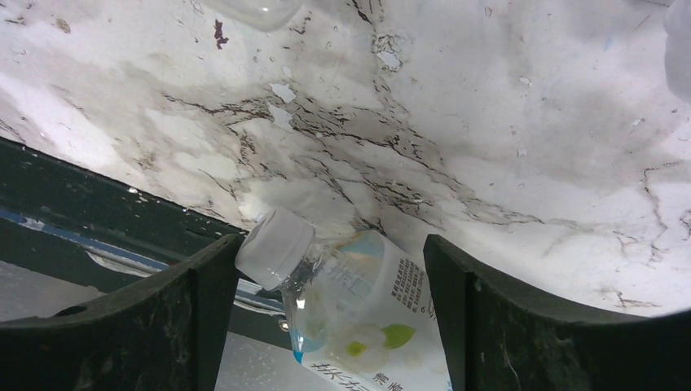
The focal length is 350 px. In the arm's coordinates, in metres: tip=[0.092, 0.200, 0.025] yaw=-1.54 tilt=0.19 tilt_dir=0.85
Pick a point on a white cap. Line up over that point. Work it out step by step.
White cap: pixel (275, 246)
Going straight down, the gripper lands at: (331, 241)
Offset right in the image ≈ -0.018 m
Offset up in the image ≈ 0.016 m
Image right, in the arm's axes = (cos(yaw), sin(yaw)) = (cos(-1.54), sin(-1.54)) = (0.031, -1.000)
Image up, in the arm's axes = (-sin(yaw), cos(yaw)) = (1.000, 0.031)
Move = offset right × image right + offset up × image up = -0.018 × (0.031, -1.000) + 0.016 × (1.000, 0.031) = (0.015, 0.018) m
Target = tip + move = (0.092, 0.200) + (0.015, 0.018) = (0.107, 0.218) m
Length of the move = √(0.015² + 0.018²) = 0.023 m
Lined up to begin with (within 0.02 m)? 0.023 ≥ 0.02, so no
